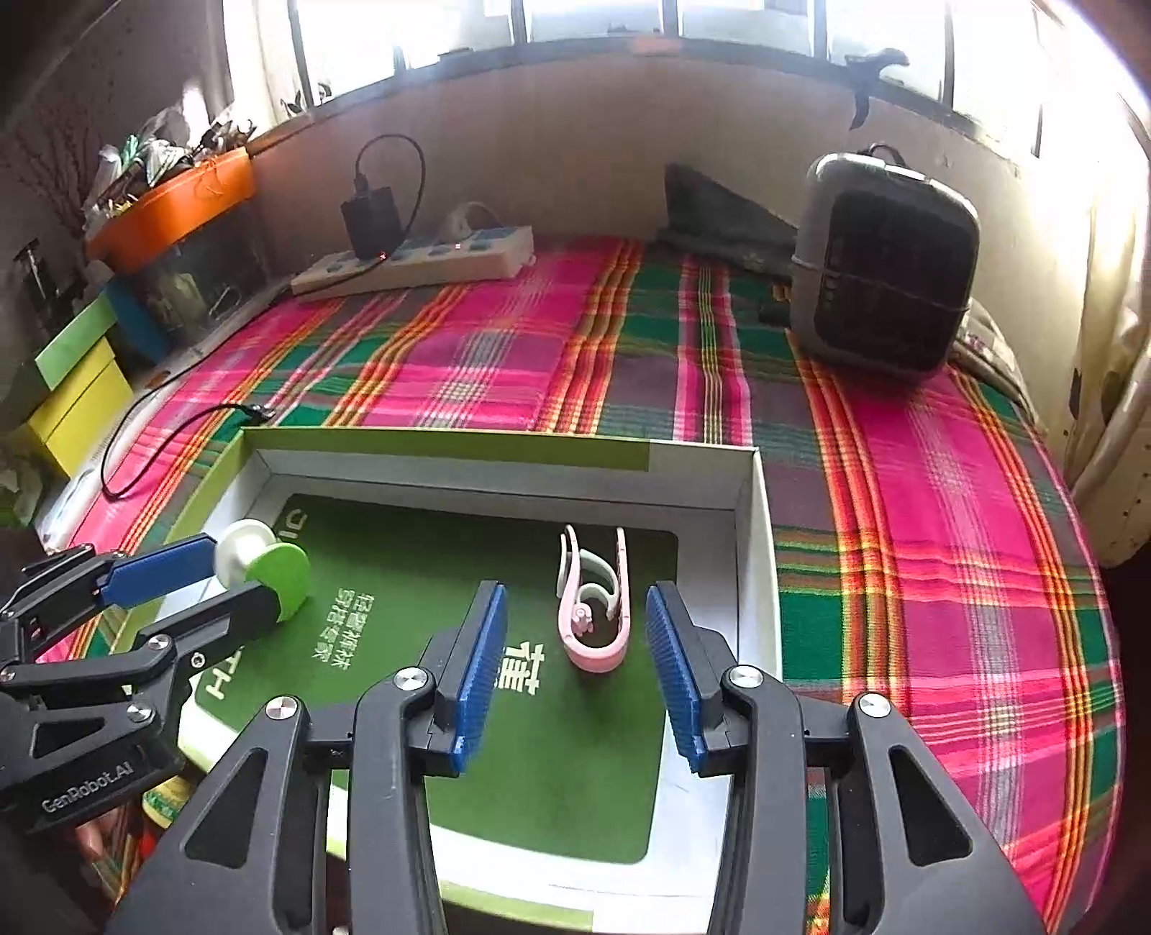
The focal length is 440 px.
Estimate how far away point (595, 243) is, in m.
0.384
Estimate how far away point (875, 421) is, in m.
0.203
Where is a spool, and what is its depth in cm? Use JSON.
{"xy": [249, 553], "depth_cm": 14.1}
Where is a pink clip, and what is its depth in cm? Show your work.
Pixel: (573, 559)
Edges: (560, 599), (629, 599)
Apparent size = 629 − 560 = 69 px
Actual size ≈ 2.1 cm
Depth = focal length × actual size ÷ apparent size = 440 × 2.1 ÷ 69 = 13.4 cm
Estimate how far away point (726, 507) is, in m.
0.164
